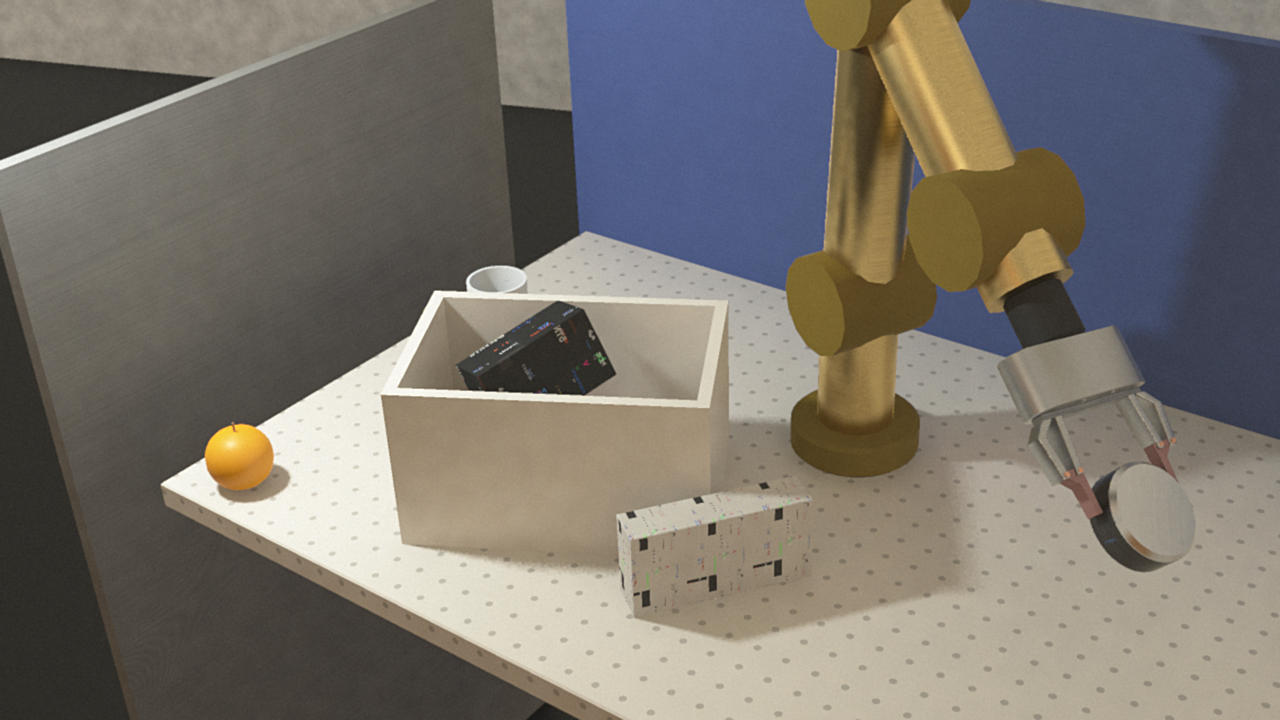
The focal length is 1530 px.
Give me the range from the camera to the box at pixel (715, 545).
approx. 1.36 meters
Guess how far the can at pixel (1143, 517) is from the lens.
approx. 1.21 meters
Estimate the distance from the camera to the point at (334, 631).
approx. 2.12 meters
Say the depth of the point at (888, 403).
approx. 1.55 meters
